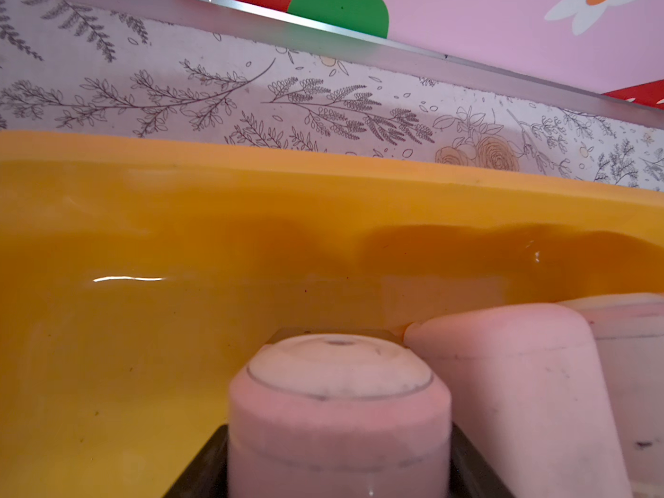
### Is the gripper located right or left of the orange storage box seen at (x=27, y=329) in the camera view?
Right.

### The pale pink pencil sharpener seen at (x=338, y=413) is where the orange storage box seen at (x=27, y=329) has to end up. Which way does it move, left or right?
Right.

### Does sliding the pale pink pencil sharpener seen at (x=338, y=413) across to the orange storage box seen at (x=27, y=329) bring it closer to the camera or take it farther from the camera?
Farther.

